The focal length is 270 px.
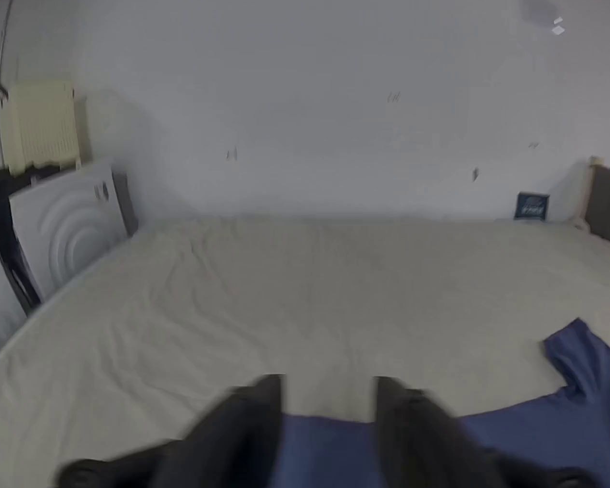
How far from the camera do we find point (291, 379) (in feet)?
1.23

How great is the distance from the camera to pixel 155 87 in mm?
996

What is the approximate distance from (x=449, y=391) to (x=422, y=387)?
0.133 ft

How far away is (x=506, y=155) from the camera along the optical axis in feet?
2.83

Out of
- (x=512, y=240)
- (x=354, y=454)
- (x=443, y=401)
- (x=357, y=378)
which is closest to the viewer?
(x=354, y=454)

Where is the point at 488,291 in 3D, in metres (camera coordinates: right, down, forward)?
(0.408, 0.103, 0.512)

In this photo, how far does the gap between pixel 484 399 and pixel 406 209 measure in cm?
84.3

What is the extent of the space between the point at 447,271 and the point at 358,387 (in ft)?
1.31

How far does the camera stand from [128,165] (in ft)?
3.83

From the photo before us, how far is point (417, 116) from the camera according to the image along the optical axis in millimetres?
888

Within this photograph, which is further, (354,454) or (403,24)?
(403,24)

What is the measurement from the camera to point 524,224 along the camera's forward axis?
0.84 meters

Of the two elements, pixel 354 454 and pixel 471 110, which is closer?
pixel 354 454

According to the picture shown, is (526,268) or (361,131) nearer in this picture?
(526,268)

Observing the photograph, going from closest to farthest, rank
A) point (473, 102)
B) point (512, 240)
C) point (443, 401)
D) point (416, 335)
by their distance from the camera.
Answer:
point (443, 401) → point (416, 335) → point (512, 240) → point (473, 102)

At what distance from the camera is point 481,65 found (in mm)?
747

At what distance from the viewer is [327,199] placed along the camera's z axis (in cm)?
107.8

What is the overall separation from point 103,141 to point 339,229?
130.0 centimetres

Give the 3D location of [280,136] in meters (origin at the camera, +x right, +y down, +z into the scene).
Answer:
(-0.098, -0.415, 1.010)

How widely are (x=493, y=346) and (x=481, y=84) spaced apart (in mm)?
947

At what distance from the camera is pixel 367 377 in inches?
14.39

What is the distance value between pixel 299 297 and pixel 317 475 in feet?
1.18

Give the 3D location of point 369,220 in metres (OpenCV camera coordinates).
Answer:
(0.233, -0.087, 0.967)
